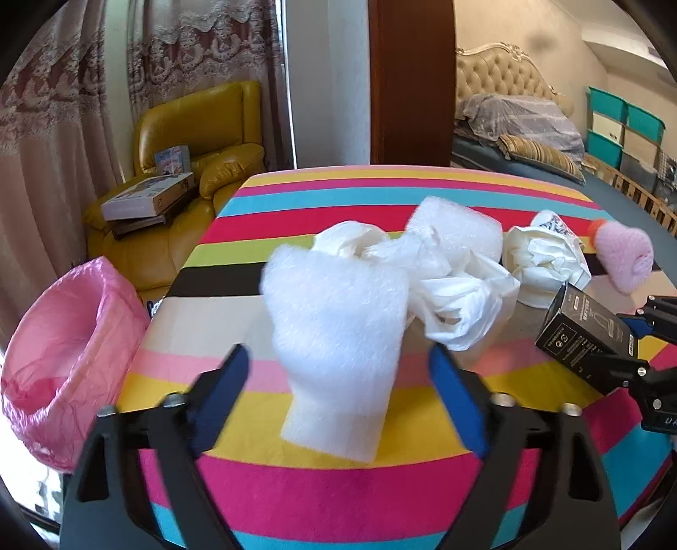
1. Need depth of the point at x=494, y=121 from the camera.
That's 1.216 meters.
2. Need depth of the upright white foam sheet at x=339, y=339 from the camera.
That's 0.092 meters.
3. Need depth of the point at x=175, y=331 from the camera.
That's 0.175 meters.
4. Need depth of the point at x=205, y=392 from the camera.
That's 0.071 meters.
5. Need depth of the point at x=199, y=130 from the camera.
That's 1.080 meters.
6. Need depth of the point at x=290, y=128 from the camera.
That's 1.344 meters.
